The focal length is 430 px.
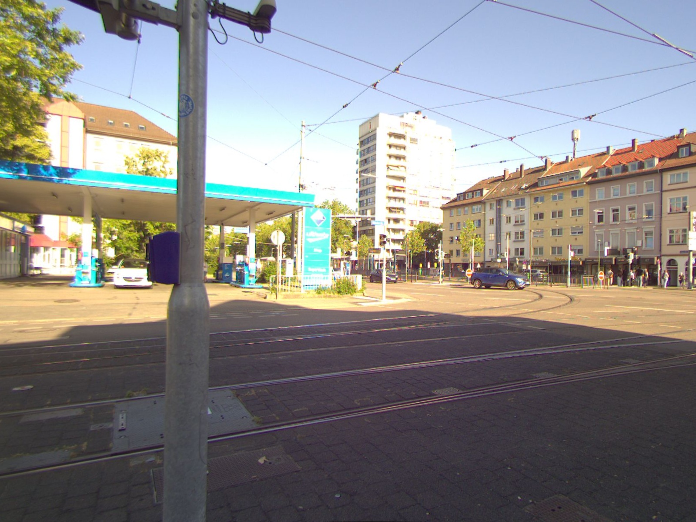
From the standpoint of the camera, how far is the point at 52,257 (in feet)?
158

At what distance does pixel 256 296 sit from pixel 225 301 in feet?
6.23

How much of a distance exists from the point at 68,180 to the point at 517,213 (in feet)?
223

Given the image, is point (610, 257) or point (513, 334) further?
point (610, 257)

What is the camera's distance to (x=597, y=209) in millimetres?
59872

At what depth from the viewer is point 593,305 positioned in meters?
14.6

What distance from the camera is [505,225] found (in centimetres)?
7520

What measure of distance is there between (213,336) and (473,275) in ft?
86.4

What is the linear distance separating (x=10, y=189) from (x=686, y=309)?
30.2 meters

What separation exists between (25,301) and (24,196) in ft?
44.4

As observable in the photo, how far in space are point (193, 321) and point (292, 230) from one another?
79.9ft

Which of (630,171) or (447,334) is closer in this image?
(447,334)

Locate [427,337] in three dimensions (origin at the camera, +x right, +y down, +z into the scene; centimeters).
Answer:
(150, 138, 796)

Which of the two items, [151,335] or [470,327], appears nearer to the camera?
[151,335]

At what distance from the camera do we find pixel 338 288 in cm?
1948

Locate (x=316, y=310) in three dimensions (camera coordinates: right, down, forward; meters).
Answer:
(-0.97, 1.50, 13.65)

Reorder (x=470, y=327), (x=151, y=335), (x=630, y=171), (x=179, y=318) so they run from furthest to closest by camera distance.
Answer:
(x=630, y=171)
(x=179, y=318)
(x=470, y=327)
(x=151, y=335)

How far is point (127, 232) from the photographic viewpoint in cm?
4383

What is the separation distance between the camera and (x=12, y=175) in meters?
18.6

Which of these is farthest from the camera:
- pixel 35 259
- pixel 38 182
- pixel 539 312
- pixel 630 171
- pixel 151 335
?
pixel 630 171

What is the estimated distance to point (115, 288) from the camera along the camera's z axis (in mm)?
19869

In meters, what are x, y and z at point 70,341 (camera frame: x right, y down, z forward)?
(-4.67, 1.31, 7.53)

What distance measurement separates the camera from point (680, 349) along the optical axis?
7.01 meters
